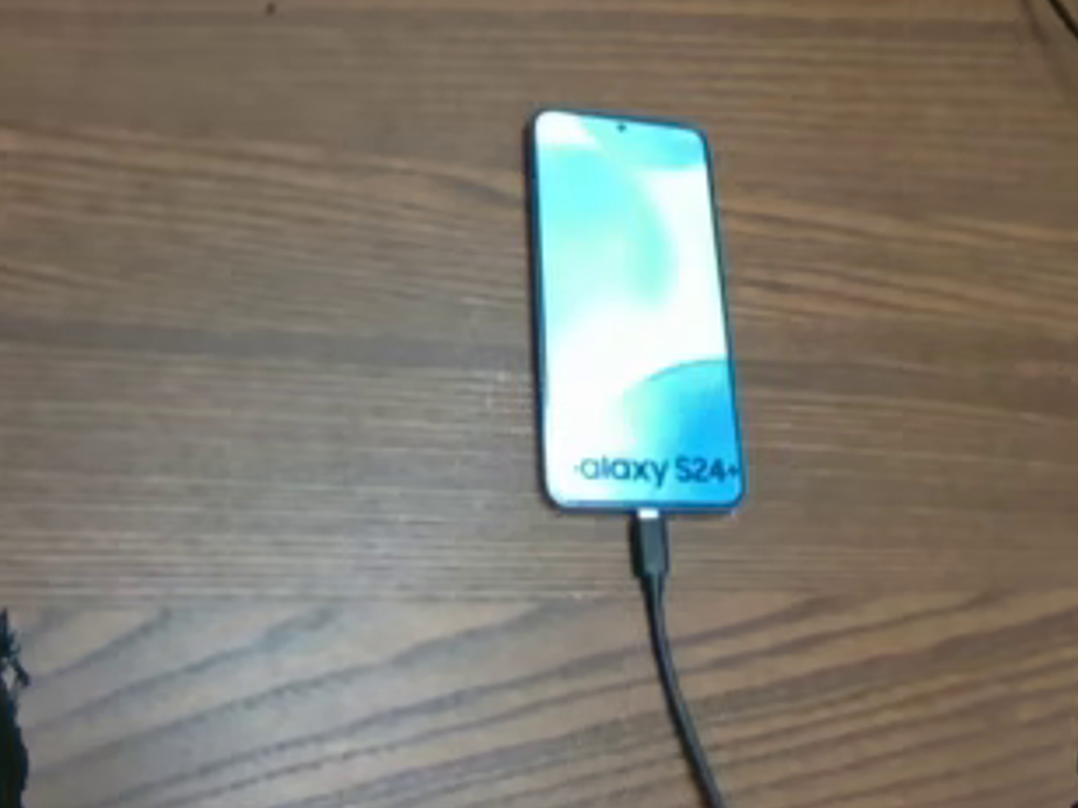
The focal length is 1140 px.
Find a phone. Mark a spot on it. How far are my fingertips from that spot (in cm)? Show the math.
Where the fingertips would meet: at (558, 715), depth ~ 9.5 cm
Phone: at (631, 323), depth ~ 42.0 cm
Forward = object depth - fingertip depth = 42.0 - 9.5 = 32.5 cm
Right of the fingertips ~ 2.4 cm
Down from the fingertips ~ -3.0 cm
Total distance = sqrt(forward**2 + right**2 + down**2) = sqrt(32.5**2 + 2.4**2 + (-3.0)**2) = 32.7 cm
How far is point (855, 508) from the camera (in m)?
0.431
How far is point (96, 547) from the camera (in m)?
0.342
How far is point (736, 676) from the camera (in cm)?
39.1
